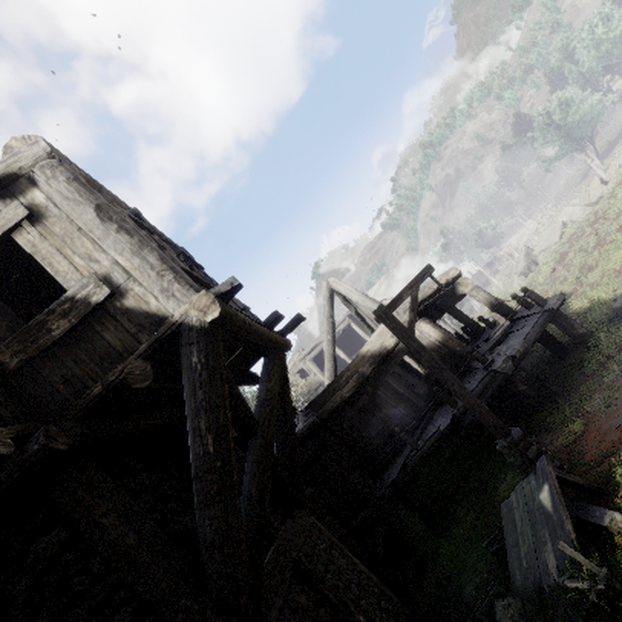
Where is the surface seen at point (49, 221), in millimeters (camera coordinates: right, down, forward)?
(-2867, -984, 5861)

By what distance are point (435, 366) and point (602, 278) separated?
1122 cm

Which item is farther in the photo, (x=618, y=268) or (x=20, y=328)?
(x=618, y=268)

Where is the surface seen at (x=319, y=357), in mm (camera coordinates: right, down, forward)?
(920, 3927, 40429)

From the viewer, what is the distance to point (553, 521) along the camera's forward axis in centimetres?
629

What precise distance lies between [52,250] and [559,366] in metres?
13.6

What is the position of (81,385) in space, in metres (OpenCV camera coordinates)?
(-2.42, 0.81, 5.53)

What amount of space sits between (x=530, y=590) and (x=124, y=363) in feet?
19.6

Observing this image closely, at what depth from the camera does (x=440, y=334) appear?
15288mm

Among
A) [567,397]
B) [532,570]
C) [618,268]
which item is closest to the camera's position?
[532,570]

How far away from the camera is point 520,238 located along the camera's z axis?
7081 cm

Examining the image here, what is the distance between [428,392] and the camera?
49.7 feet

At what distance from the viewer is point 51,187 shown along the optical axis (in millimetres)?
5839

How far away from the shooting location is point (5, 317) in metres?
5.78

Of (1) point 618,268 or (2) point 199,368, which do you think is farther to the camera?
(1) point 618,268

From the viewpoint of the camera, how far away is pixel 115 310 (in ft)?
18.5

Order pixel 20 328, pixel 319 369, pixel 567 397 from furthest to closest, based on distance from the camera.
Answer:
pixel 319 369
pixel 567 397
pixel 20 328

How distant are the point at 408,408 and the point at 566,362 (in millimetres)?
5047

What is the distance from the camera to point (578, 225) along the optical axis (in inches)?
964

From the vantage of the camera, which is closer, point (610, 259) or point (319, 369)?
point (610, 259)

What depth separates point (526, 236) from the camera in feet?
230

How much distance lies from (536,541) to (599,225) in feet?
63.7

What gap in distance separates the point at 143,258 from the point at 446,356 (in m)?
11.7
